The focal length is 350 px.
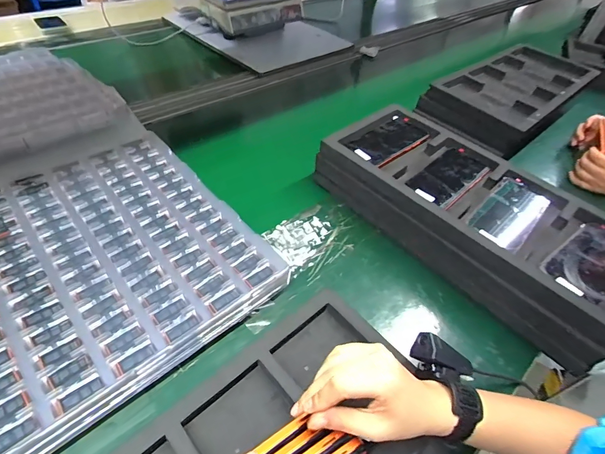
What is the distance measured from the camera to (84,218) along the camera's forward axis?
493 mm

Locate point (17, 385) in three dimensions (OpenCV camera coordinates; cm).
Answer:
(-27.9, 15.5, 33.9)

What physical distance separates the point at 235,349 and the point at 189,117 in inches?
71.81

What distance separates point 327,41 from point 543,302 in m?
1.103

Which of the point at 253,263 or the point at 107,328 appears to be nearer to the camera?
the point at 107,328

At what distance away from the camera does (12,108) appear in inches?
25.12

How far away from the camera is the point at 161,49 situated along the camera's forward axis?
1.632 m

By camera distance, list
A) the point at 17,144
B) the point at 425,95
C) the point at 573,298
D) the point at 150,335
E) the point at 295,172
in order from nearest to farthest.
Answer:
the point at 150,335 < the point at 573,298 < the point at 17,144 < the point at 425,95 < the point at 295,172

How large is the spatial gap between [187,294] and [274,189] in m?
0.973

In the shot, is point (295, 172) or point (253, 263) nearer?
point (253, 263)

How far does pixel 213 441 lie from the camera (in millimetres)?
363

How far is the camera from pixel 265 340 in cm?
42.9

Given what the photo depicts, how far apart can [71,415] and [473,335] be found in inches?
19.20

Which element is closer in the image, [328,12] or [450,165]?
[450,165]

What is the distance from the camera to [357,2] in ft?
5.996

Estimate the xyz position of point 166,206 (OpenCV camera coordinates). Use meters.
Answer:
(-0.205, -0.030, 0.525)

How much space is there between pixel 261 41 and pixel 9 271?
1047 mm

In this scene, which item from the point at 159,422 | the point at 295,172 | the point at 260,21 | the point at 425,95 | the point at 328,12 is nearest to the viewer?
the point at 159,422

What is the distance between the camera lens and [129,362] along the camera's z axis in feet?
1.213

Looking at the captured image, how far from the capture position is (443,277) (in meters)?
0.540

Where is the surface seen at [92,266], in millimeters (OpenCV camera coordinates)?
(-269, 50, 446)

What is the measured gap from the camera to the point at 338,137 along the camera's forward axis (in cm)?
61.4

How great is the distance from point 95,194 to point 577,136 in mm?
1031
